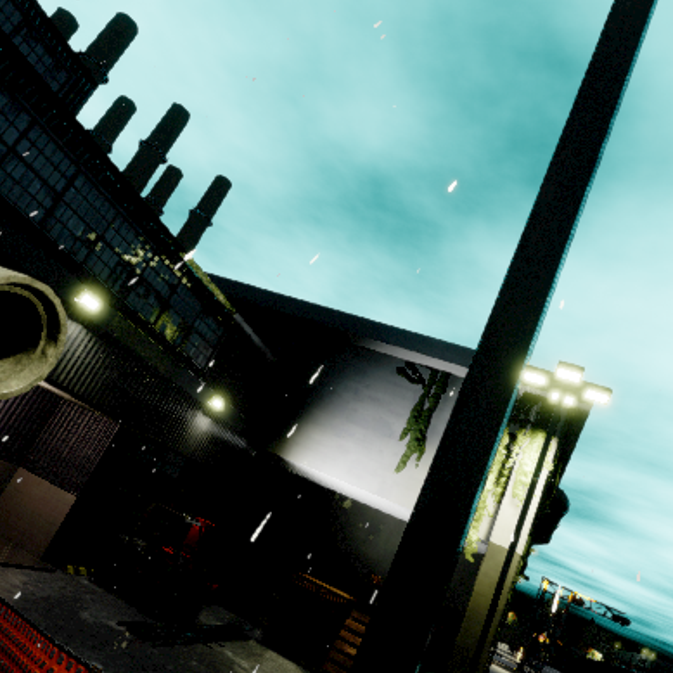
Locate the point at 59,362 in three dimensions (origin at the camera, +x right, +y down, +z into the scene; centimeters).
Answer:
(-568, 58, 1162)

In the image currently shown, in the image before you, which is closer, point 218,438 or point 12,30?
point 12,30

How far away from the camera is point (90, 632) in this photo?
9.60 m

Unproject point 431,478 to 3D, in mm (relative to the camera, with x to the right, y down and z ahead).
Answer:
(330, 492, 1865)

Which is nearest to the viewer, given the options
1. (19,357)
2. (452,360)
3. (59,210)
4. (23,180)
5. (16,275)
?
(16,275)

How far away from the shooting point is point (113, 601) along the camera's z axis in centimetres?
1219

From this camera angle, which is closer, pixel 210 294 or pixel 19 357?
pixel 19 357

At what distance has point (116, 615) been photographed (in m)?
11.3

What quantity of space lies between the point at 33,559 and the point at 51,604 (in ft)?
8.60

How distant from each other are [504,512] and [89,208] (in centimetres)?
1387

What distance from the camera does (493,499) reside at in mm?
17295

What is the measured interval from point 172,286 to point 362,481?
30.2 ft

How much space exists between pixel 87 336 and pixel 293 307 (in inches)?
404

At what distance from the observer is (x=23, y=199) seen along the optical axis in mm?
10238

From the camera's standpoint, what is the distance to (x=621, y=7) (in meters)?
2.67

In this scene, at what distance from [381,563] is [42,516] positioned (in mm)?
12666

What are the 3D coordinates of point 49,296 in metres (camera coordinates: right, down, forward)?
(-2.47, -0.32, 4.90)

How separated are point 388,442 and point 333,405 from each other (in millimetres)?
2535

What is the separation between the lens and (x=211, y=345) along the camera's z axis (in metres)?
16.2

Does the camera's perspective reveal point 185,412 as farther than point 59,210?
Yes

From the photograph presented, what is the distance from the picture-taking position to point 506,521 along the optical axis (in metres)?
16.4

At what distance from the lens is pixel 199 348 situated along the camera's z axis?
1579cm

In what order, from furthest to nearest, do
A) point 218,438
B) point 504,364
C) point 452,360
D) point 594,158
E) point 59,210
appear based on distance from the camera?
1. point 452,360
2. point 218,438
3. point 59,210
4. point 594,158
5. point 504,364
